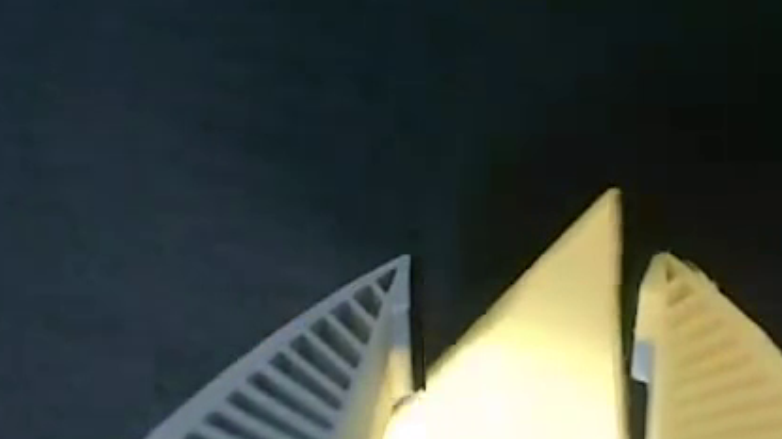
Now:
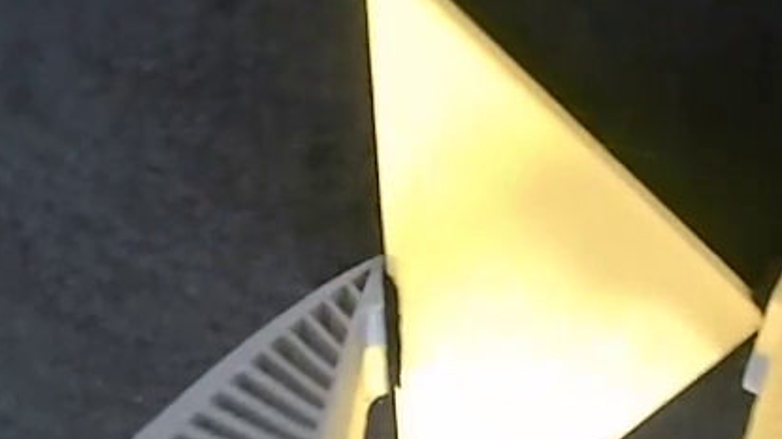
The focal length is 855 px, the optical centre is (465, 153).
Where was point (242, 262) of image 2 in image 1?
out of view
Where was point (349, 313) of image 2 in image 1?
on the gripper
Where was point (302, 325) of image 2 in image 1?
on the gripper
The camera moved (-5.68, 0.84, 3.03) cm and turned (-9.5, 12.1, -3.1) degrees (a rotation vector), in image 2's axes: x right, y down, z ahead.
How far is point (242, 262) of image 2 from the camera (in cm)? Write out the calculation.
Same point in image 1: out of view, so can't triangulate
Estimated depth ≈ 12.0 cm
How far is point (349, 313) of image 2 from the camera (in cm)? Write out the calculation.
Same point in image 1: it moves with the camera, so can't triangulate
Estimated depth ≈ 11.3 cm
